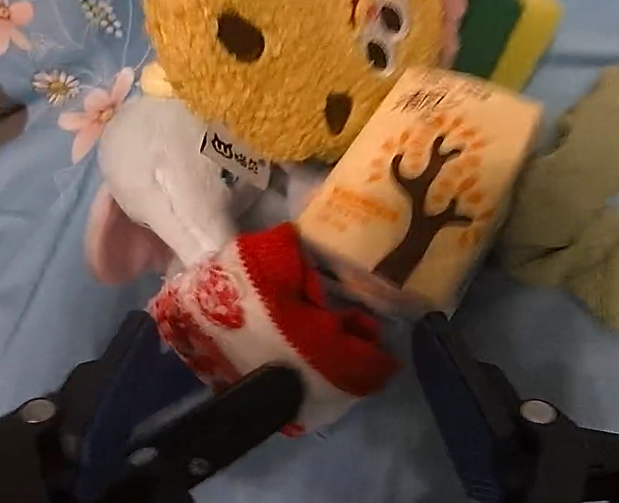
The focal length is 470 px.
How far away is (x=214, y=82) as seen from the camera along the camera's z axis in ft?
0.378

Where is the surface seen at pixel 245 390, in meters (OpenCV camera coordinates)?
(-0.016, 0.036, 0.116)

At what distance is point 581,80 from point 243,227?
0.154 m

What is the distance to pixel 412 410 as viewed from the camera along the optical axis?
0.492ft

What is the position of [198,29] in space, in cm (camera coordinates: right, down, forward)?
(-2.8, -5.6, 10.6)

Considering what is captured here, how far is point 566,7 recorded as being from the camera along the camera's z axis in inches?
7.40

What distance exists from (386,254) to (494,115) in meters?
0.056

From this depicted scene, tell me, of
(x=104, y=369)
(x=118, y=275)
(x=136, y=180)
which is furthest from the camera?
(x=118, y=275)

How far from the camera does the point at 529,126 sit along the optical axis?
0.127 meters

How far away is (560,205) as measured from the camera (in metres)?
0.124

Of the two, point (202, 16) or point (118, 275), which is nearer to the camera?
point (202, 16)

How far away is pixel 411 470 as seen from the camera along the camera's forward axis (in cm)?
14.0

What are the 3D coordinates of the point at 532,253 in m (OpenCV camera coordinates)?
(0.069, 0.002, 0.134)

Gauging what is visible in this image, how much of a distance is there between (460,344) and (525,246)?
50 millimetres

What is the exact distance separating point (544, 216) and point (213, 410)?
107 millimetres

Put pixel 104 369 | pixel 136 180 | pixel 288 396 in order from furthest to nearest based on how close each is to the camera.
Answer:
pixel 136 180, pixel 288 396, pixel 104 369

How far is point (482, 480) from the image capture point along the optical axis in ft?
0.256

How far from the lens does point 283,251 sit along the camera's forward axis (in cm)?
13.4

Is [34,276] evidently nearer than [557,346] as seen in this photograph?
No

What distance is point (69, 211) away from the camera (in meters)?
0.316

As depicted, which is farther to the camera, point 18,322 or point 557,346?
point 18,322

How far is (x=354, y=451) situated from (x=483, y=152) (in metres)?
0.107

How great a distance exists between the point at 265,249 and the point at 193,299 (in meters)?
0.025
